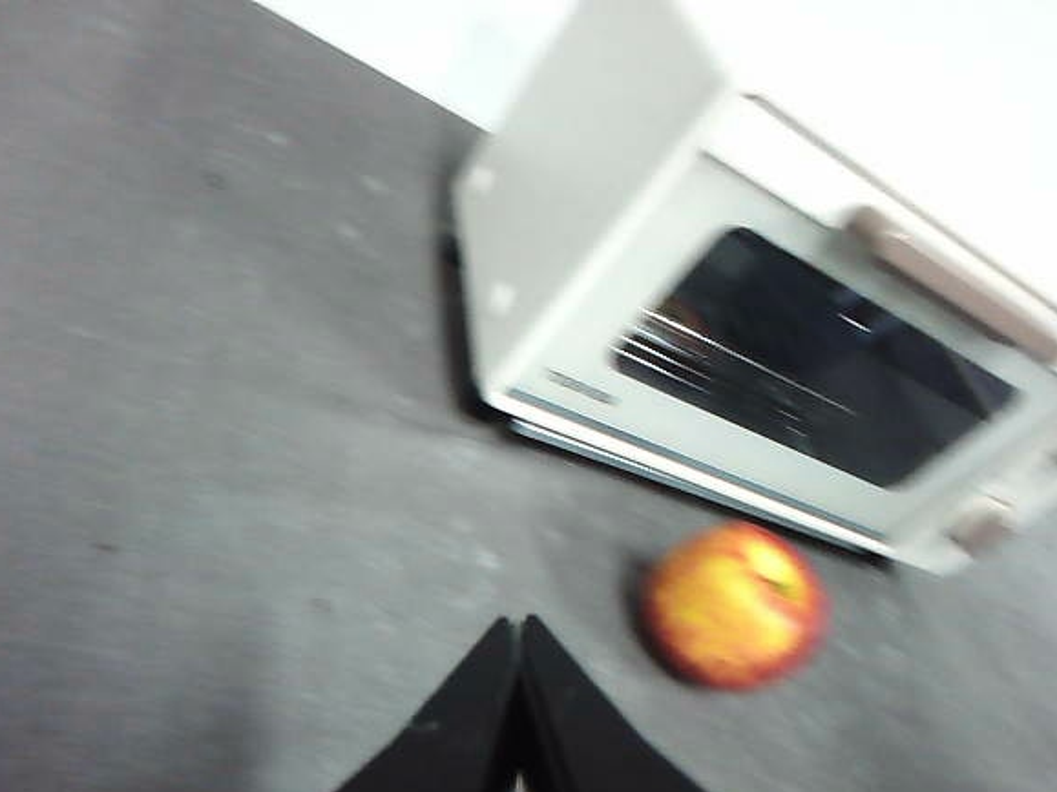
**Which way does the beige bar handle have to go in the picture to reach the apple? Up or down?**
down

**To get the beige bar handle over to the apple, would it have to go right or left in the image?**
left

**In the robot's view, is the apple narrower than 20 centimetres? Reply YES or NO.**
YES

